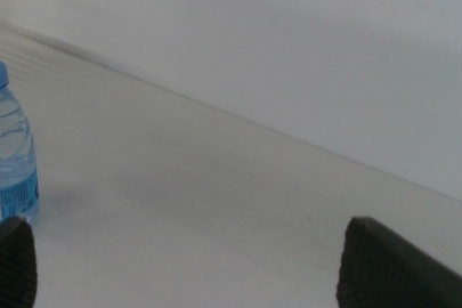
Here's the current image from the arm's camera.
Should you shift left or right to be lined up with the bottle? Format: JSON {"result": "left"}
Would the hand remain short of the bottle following a 0.6m forward move along its axis? Format: JSON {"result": false}
